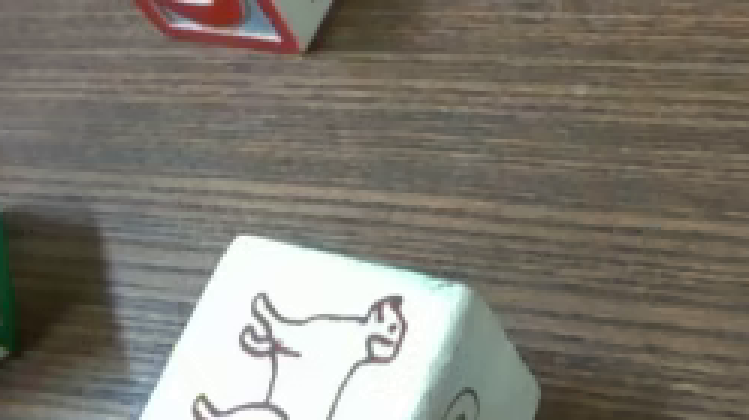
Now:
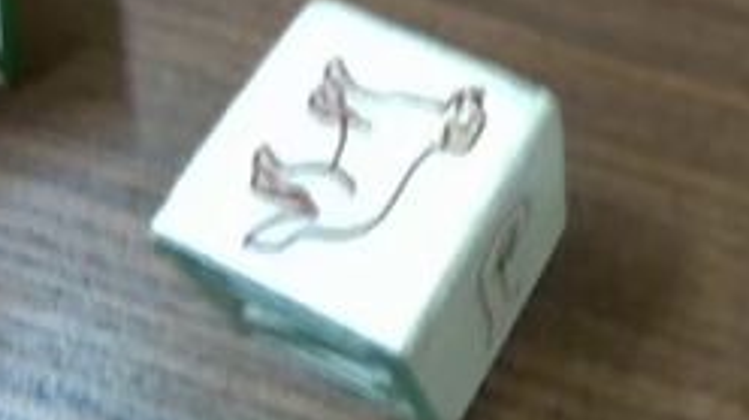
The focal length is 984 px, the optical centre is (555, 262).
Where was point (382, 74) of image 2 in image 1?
[303, 300]
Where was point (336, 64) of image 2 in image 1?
[261, 300]
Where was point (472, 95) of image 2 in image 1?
[390, 303]
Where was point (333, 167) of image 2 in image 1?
[266, 404]
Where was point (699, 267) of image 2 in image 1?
[683, 406]
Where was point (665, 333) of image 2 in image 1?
out of view
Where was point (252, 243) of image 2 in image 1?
out of view
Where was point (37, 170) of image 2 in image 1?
out of view
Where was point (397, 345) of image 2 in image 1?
out of view
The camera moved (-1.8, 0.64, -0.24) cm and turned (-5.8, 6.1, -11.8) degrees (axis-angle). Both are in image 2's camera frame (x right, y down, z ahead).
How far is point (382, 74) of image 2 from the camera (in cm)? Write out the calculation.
Same point in image 1: (303, 300)
Lens distortion: small
Corrected for the turn = (303, 300) rotated by (5.8, -6.1, 11.8) degrees = (195, 135)
Shift in x = 195 - 382 = -187 px
Pixels from centre = 195 - 555 = -360 px
Depth = (focal length * move right - pixels from centre * move ahead) / shift = (984 * (-1.8) - (-360) * (-0.24)) / (-187) = (-1771.2 - 86.4) / (-187) = -1857.6 / (-187) = 9.9 cm
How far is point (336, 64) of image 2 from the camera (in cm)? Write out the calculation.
Same point in image 1: (261, 300)
Lens distortion: small
Corrected for the turn = (261, 300) rotated by (5.8, -6.1, 11.8) degrees = (151, 126)
Shift in x = 151 - 336 = -185 px
Pixels from centre = 151 - 555 = -404 px
Depth = (focal length * move right - pixels from centre * move ahead) / shift = (984 * (-1.8) - (-404) * (-0.24)) / (-185) = (-1771.2 - 96.96) / (-185) = -1868.16 / (-185) = 10.1 cm
